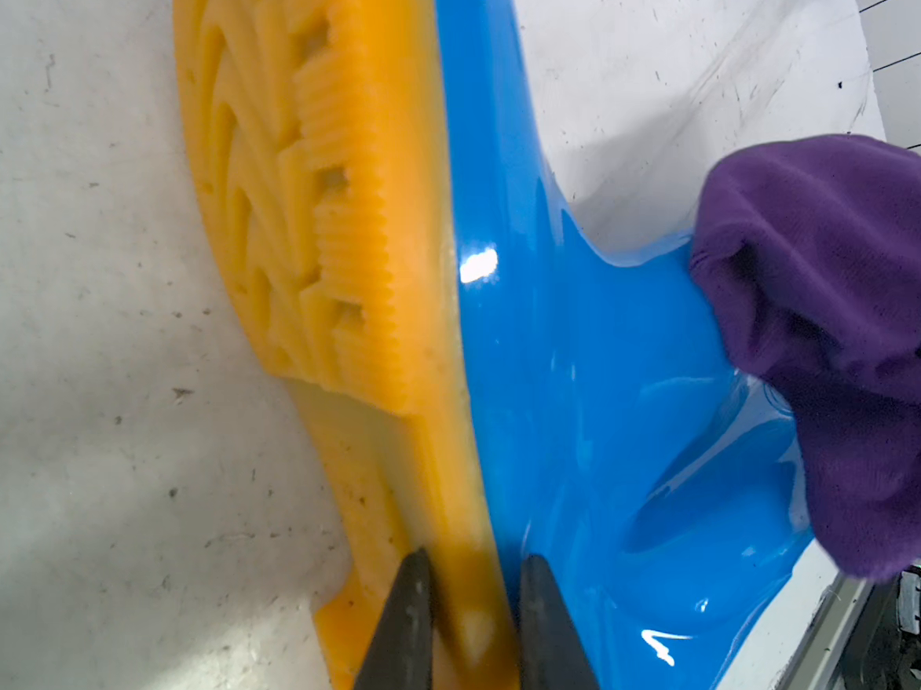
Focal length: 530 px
What advance is still needed to bring the fingertips level with the bunched purple cloth at pixel <860, 312>? Answer in metres. Round it.
Answer: 0.08
Across and up/down, how far is the bunched purple cloth at pixel <860, 312> from where the TCP is pointing? Answer in metres. Round it.
Answer: 0.13 right, 0.00 up
